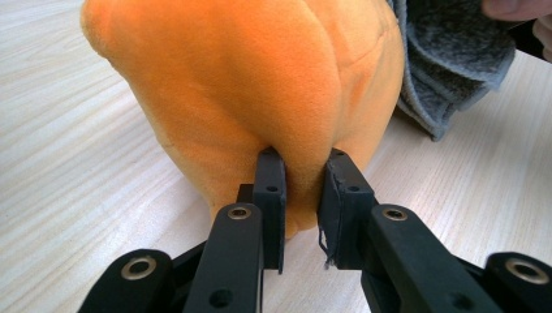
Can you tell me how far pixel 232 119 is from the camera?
91mm

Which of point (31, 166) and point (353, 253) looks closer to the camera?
point (353, 253)

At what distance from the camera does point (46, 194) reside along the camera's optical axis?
14.8cm

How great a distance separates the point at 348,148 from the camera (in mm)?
119

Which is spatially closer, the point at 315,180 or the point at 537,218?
the point at 315,180

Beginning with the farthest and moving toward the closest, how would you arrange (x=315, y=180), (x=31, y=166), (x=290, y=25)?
(x=31, y=166) → (x=315, y=180) → (x=290, y=25)

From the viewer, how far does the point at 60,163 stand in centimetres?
16.0

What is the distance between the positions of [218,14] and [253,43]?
20 mm

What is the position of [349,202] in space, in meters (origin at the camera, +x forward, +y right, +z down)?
(0.074, 0.019, 0.012)

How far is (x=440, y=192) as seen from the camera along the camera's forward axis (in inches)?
6.93

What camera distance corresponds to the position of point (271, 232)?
76 millimetres

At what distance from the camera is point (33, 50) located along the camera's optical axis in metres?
0.217

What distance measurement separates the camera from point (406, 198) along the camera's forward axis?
17.1 cm

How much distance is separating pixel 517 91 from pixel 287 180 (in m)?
0.269

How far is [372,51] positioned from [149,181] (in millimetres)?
132

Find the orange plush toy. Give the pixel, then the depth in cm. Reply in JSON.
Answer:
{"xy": [261, 85], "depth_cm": 9.3}

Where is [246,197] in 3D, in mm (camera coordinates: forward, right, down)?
(86, -9, 12)

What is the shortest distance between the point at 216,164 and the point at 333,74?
0.050 meters
